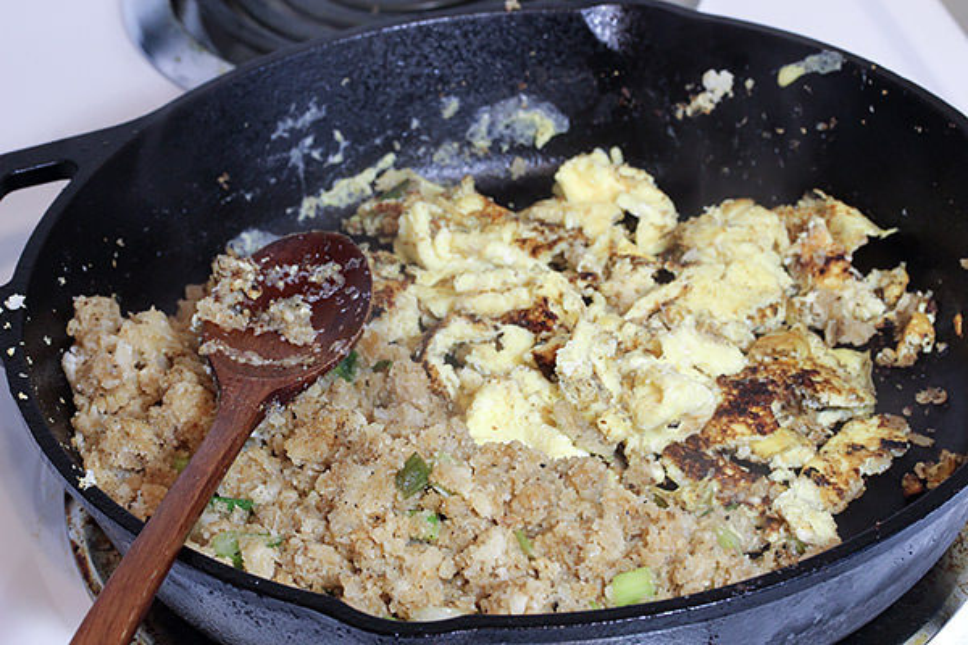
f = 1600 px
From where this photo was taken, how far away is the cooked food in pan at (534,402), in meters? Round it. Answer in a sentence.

In this image, the depth of the cooked food in pan at (534,402) is roughly 0.44 m.

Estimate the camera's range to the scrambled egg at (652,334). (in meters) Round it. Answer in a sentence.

In camera coordinates, the scrambled egg at (652,334) has a depth of 0.46 m.

